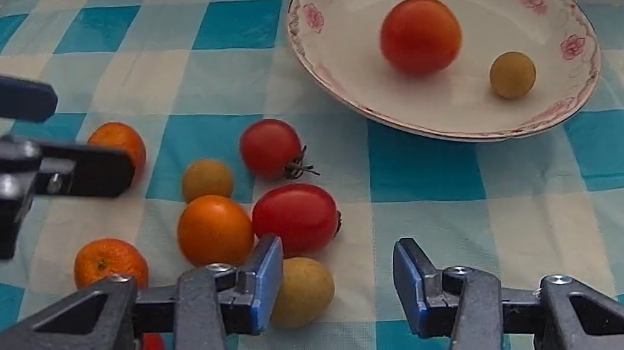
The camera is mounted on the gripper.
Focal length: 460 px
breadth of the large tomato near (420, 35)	0.043 meters.
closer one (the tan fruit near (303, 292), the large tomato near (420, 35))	The tan fruit.
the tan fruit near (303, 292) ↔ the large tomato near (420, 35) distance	0.139 meters.
